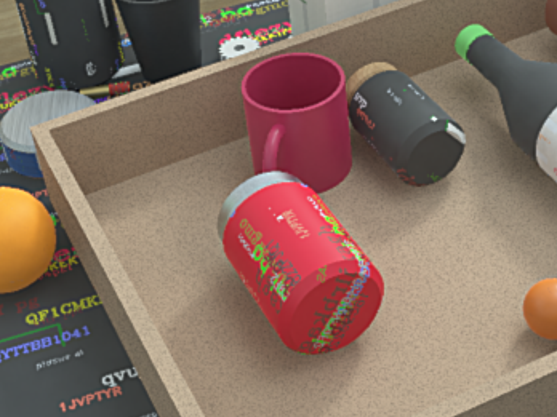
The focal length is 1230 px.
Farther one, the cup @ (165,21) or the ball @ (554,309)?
cup
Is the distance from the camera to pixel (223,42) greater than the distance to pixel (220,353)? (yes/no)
Yes
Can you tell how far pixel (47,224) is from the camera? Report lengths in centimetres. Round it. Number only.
89
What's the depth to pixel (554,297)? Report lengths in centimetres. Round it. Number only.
79
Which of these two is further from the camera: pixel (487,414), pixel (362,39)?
pixel (362,39)
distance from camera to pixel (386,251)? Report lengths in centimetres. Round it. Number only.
90
